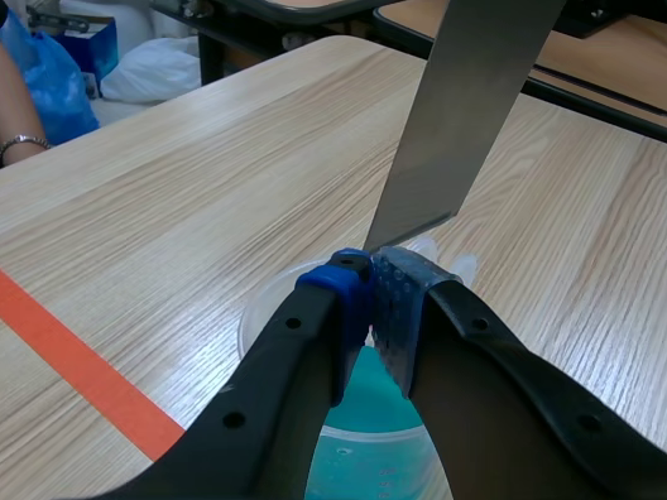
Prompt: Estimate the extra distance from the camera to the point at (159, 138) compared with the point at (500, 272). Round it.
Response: 9 centimetres.

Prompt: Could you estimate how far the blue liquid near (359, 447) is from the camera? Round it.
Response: The depth is 16 centimetres.

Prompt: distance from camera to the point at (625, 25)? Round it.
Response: The camera is 82 centimetres from the point at (625, 25).

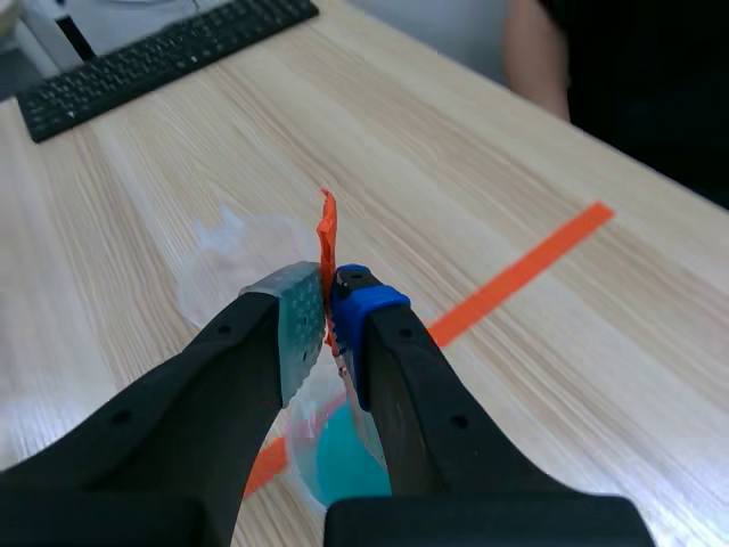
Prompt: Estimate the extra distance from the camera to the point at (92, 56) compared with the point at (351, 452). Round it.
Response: 42 centimetres.

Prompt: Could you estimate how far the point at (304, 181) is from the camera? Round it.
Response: The depth is 46 centimetres.

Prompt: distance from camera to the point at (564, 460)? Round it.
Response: The camera is 28 centimetres from the point at (564, 460).

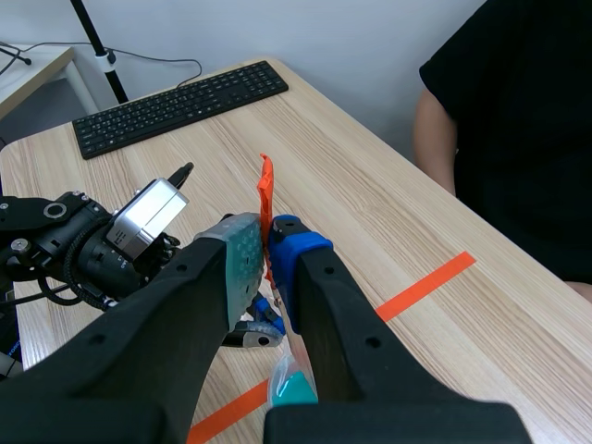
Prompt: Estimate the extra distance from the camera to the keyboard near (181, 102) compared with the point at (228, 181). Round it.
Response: 13 centimetres.

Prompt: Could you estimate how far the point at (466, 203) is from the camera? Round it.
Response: The depth is 69 centimetres.

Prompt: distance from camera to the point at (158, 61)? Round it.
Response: The camera is 92 centimetres from the point at (158, 61).

